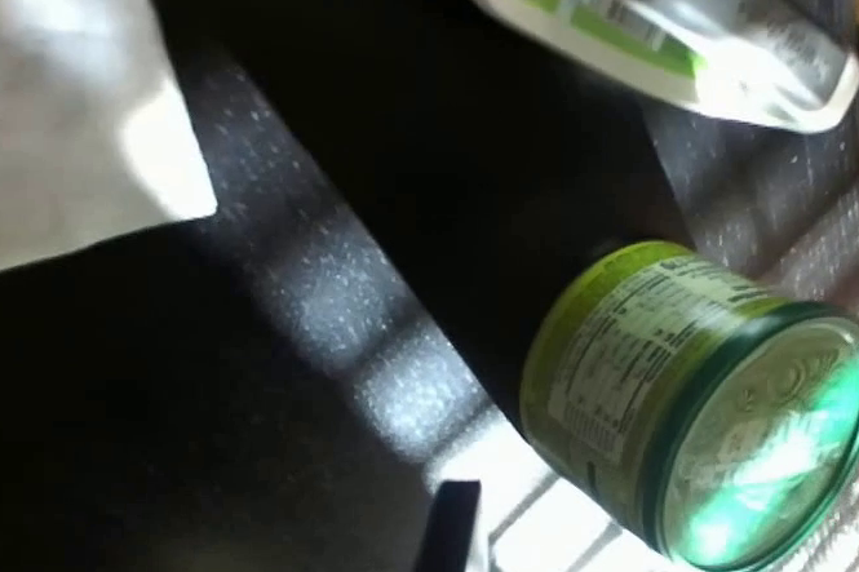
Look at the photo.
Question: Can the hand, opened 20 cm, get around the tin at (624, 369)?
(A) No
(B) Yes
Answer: B

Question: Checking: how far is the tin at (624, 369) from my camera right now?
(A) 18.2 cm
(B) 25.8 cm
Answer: B

